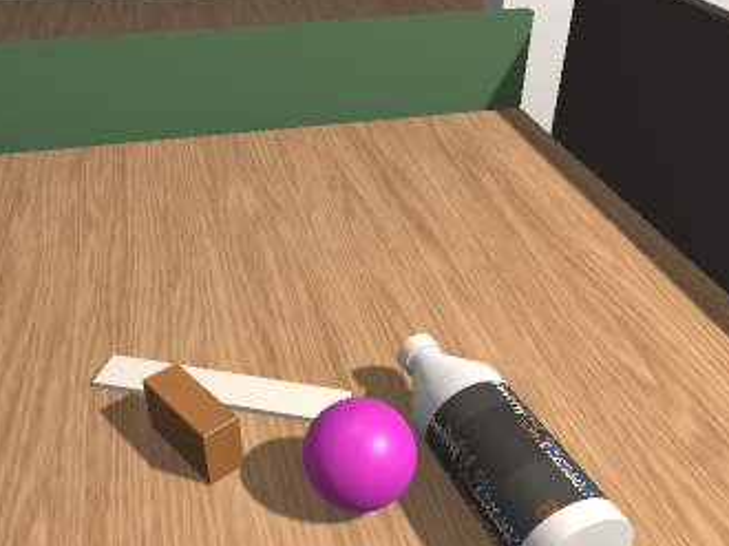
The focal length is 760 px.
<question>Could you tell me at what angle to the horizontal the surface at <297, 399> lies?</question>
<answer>0 deg.</answer>
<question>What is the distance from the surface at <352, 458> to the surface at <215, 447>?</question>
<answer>0.098 meters.</answer>
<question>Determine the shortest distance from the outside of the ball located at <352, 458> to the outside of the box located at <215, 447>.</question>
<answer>0.045 meters.</answer>
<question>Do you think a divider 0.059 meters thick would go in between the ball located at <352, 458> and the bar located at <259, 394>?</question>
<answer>No.</answer>
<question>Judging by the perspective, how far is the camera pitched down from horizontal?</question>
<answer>33 deg.</answer>
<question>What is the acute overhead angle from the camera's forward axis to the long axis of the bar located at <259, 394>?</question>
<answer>79 deg.</answer>
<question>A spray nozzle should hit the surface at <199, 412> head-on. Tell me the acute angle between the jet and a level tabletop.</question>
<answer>89 deg.</answer>
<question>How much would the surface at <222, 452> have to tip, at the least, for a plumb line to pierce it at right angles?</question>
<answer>90 deg.</answer>
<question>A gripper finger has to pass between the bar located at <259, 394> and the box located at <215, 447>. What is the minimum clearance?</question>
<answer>0.008 meters.</answer>
